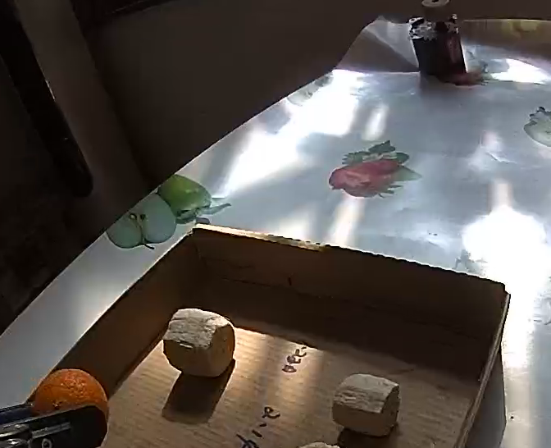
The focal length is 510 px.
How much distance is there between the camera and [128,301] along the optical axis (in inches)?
11.51

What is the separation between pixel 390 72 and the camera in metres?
0.604

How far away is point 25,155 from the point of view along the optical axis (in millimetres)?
1806

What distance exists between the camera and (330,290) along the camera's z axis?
0.281 metres

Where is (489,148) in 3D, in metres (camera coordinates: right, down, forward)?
(0.177, -0.071, 0.399)

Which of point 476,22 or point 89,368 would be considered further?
point 476,22

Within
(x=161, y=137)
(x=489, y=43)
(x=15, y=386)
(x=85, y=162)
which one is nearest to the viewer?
(x=15, y=386)

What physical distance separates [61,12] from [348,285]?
184.5cm

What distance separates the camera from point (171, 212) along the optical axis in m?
0.405

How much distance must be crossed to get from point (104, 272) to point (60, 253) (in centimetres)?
144.5

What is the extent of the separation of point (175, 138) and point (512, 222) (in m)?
1.785

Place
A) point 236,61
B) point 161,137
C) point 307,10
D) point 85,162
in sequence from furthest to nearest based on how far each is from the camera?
point 161,137, point 85,162, point 236,61, point 307,10

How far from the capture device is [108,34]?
6.017ft

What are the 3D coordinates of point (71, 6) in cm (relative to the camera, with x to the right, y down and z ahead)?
(-77.2, -87.9, 170.7)

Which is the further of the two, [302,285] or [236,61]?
[236,61]

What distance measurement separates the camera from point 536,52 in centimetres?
54.2

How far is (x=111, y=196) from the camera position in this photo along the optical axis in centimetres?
194.5

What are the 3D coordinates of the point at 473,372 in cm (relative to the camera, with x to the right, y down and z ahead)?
(9.5, 6.8, 22.0)

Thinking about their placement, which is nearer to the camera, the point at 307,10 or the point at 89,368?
the point at 89,368

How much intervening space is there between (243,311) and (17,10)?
1.726 m

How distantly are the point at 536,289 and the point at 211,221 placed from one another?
24.8 cm

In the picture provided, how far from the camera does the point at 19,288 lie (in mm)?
1747

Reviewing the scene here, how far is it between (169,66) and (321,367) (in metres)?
1.710
